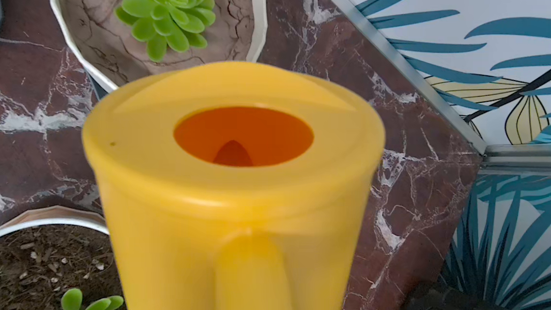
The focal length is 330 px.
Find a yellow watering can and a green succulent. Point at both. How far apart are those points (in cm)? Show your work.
Yellow watering can: pixel (263, 245), depth ≈ 7.2 cm
Green succulent: pixel (166, 5), depth ≈ 20.9 cm
Gap across the image ≈ 12.8 cm
Depth gap = 20.9 − 7.2 = 13.7 cm
Total distance = √(gap across the image² + depth gap²) = √(12.8² + 13.7²) = 18.7 cm
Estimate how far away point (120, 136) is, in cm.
8.8
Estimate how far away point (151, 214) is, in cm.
7.5
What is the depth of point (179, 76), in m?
0.116
